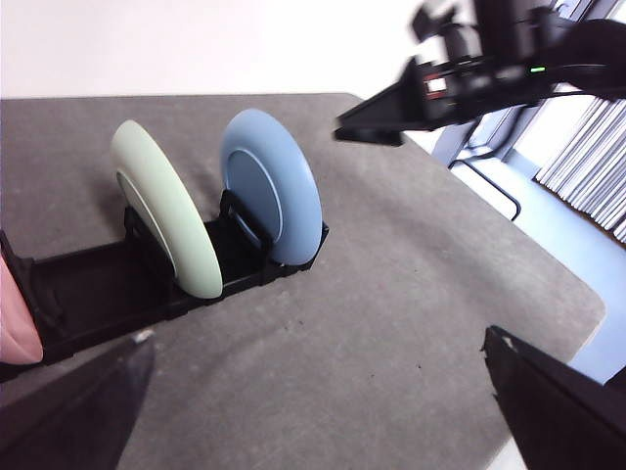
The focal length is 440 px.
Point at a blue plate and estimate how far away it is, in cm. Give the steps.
Pixel: (266, 170)
Edges: (232, 120), (316, 249)
Size in the image = √((316 − 232)² + (249 − 120)²) = 154 px
Real size ≈ 17.7 cm
Distance from the camera = focal length × real size ÷ size in the image = 440 × 17.7 ÷ 154 = 50.6 cm
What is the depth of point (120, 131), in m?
0.416
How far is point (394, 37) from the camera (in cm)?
116.9
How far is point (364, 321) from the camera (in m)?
0.605
